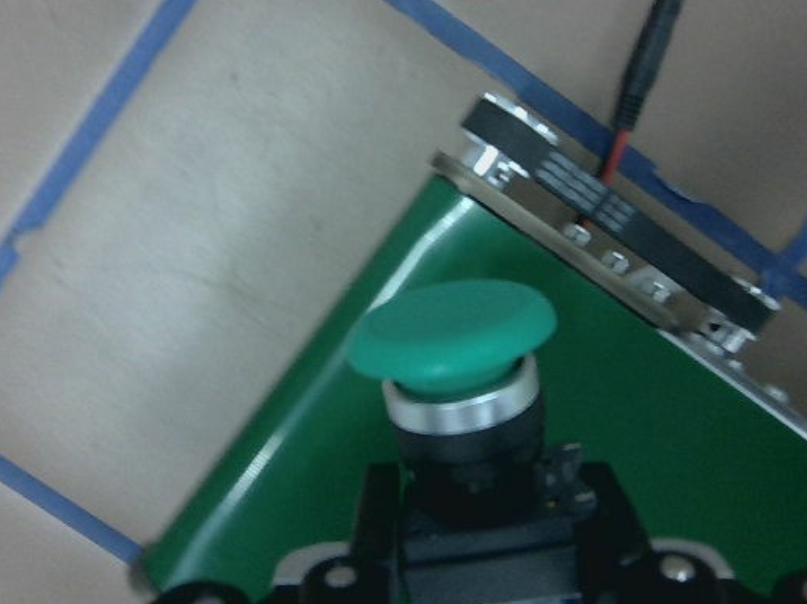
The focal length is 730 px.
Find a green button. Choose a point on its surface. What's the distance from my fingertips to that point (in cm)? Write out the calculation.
Where the fingertips would meet: pixel (484, 507), depth ≈ 16.0 cm
Green button: pixel (449, 338), depth ≈ 13.1 cm
Forward = object depth − fingertip depth = 13.1 − 16.0 = -2.9 cm
Right of the fingertips ≈ -0.9 cm
Down from the fingertips ≈ -4.1 cm
Straight-line distance = √(forward² + right² + down²) = √((-2.9)² + (-0.9)² + (-4.1)²) = 5.1 cm
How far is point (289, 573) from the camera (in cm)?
12.1
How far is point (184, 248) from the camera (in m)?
0.272
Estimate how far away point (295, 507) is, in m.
0.210
